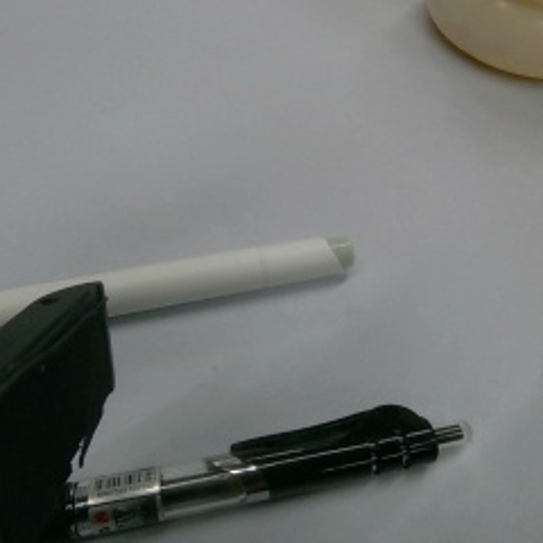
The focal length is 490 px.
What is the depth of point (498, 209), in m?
0.181
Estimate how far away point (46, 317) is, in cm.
8.0
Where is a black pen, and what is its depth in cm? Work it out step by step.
Location: (272, 467)
Edge pixels: (66, 514), (434, 427)
Apparent span = sqrt((434 - 66)^2 + (514 - 427)^2) = 378 px
Actual span ≈ 8.9 cm
Distance = focal length * actual span / apparent span = 490 * 8.9 / 378 = 11.5 cm
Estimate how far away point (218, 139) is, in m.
0.190
